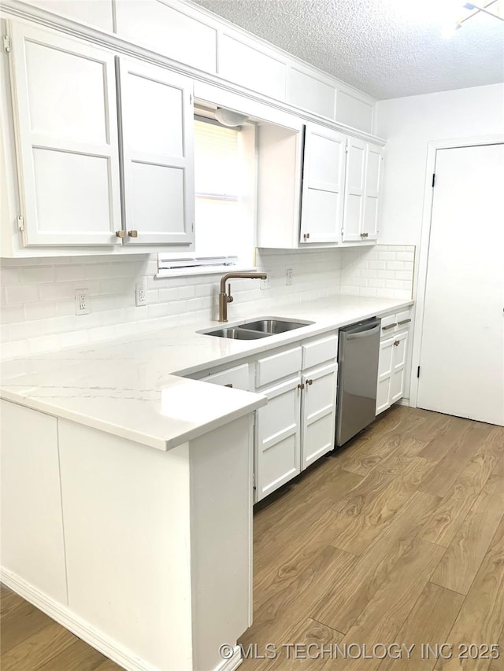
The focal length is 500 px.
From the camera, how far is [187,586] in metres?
1.53

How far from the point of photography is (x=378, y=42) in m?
2.93

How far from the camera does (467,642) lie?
188cm

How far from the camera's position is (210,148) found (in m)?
3.22

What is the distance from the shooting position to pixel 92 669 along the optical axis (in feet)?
5.68

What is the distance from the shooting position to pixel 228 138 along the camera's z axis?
3.35m

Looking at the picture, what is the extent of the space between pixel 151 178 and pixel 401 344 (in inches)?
108

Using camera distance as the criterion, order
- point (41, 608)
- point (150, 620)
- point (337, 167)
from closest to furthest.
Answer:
point (150, 620)
point (41, 608)
point (337, 167)

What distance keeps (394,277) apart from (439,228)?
54 centimetres

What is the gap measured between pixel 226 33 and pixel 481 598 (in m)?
2.97

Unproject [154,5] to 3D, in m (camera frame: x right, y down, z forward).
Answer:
(-0.44, -1.49, 2.25)

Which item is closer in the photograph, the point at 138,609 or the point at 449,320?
the point at 138,609

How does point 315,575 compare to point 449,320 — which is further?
point 449,320

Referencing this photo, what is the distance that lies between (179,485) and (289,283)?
8.57ft

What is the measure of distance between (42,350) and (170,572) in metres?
1.18

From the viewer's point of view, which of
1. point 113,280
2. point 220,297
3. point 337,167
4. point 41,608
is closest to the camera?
point 41,608

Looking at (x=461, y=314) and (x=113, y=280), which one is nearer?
(x=113, y=280)

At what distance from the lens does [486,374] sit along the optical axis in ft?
13.3

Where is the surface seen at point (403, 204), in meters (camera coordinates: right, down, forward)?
(1.29, -1.11, 4.26)

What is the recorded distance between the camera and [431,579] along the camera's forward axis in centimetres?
223

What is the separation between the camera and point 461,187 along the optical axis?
3.95m

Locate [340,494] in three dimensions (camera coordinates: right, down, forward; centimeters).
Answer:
(52, 94, 294)

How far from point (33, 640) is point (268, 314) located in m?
2.23
